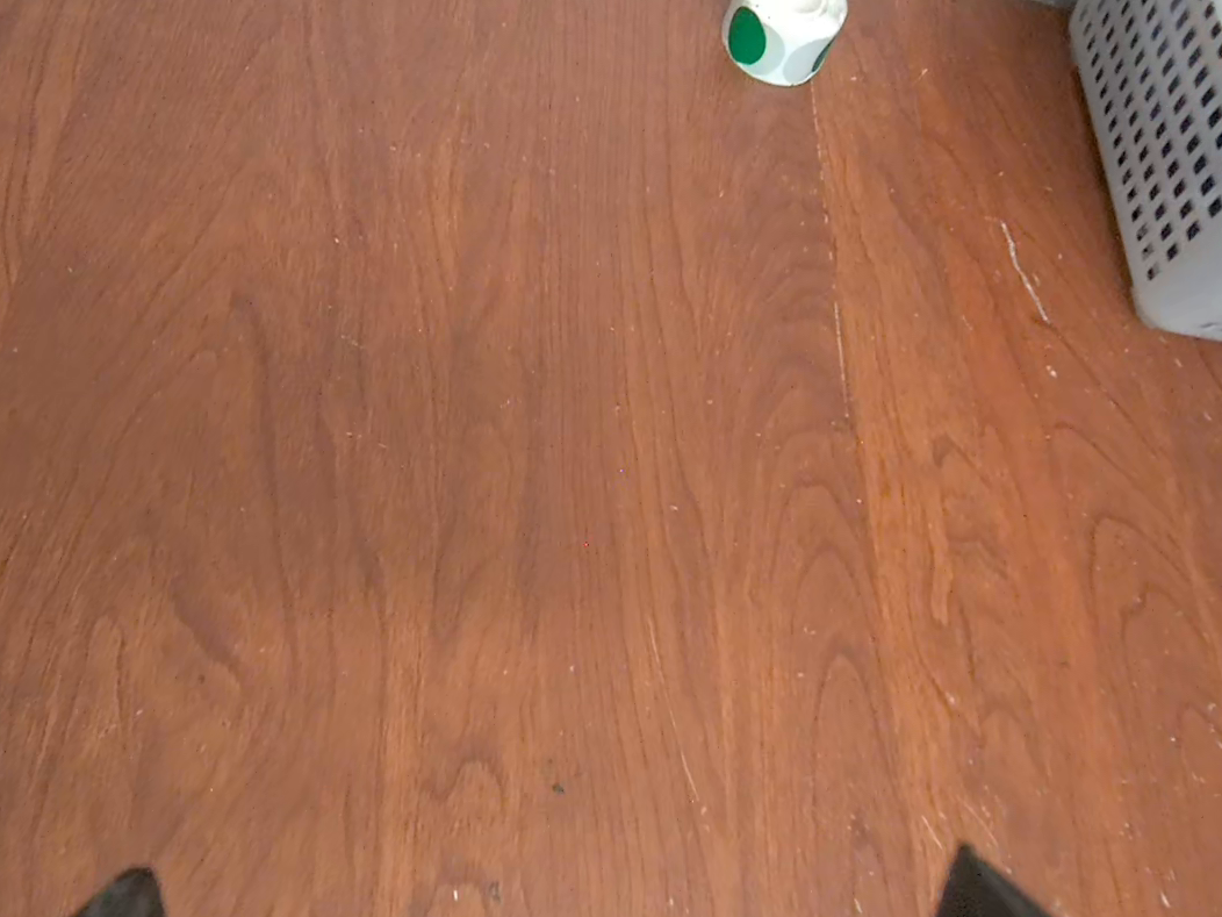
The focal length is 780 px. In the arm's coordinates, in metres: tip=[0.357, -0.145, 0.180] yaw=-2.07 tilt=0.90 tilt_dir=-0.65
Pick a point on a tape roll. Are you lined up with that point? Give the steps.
Tape roll: at (788, 6)
Spot straight below the gripper: (451, 859)
Gap right in the picture ≈ 0.144 m
Gap up in the picture ≈ 0.344 m
Picture right, in the arm's axes = (cos(yaw), sin(yaw)) = (cos(-2.07), sin(-2.07)) = (-0.479, -0.878)
Picture up, in the arm's axes = (-sin(yaw), cos(yaw)) = (0.878, -0.479)
Move = gap right · picture right + gap up · picture up = 0.144 · (-0.479, -0.878) + 0.344 · (0.878, -0.479) = (0.233, -0.291) m
Target = tip + move = (0.357, -0.145) + (0.233, -0.291) = (0.590, -0.436) m
Distance to move = √(0.233² + (-0.291)²) = 0.373 m
Lined up (within 0.02 m)? 0.373 ≥ 0.02, so no
